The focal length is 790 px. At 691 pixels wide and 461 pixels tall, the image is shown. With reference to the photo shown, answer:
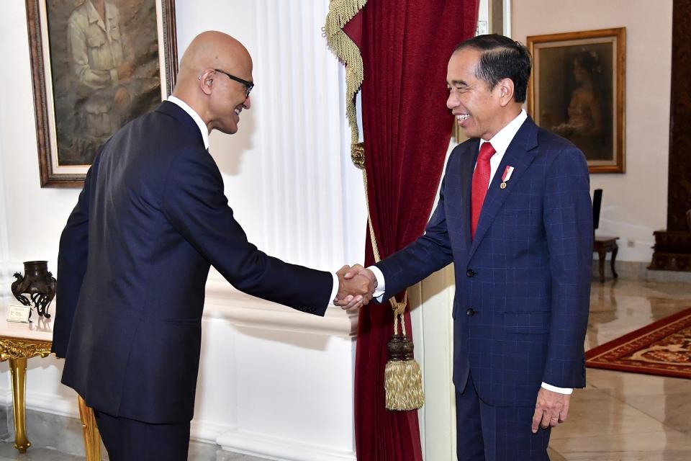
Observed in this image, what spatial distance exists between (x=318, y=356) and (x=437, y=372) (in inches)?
23.0

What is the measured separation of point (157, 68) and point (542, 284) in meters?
2.71

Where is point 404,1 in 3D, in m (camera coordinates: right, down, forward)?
(0.26, -1.00, 3.48)

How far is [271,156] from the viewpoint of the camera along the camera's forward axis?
397 centimetres

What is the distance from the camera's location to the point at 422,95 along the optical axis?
3.50 meters

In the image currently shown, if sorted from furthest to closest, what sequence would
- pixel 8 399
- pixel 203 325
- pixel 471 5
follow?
pixel 8 399, pixel 203 325, pixel 471 5

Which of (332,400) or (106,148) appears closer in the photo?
(106,148)

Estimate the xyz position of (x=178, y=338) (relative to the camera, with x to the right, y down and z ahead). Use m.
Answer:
(-0.55, 0.36, 2.62)

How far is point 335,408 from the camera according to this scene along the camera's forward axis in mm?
3840

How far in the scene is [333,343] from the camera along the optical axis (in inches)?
151

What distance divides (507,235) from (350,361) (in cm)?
141

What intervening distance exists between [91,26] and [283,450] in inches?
107

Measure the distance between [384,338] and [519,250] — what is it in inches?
47.3

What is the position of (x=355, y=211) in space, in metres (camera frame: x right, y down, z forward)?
(0.05, -0.09, 3.82)

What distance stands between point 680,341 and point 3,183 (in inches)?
237

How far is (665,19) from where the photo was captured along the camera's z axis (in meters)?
10.8

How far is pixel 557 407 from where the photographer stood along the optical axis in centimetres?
251

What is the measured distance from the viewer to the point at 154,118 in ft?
8.75

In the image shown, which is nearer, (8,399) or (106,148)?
(106,148)

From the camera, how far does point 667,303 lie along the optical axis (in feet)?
30.4

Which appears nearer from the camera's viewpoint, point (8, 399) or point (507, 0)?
point (507, 0)

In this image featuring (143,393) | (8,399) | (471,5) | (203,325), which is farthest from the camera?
(8,399)

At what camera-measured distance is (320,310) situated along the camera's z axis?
9.81 ft
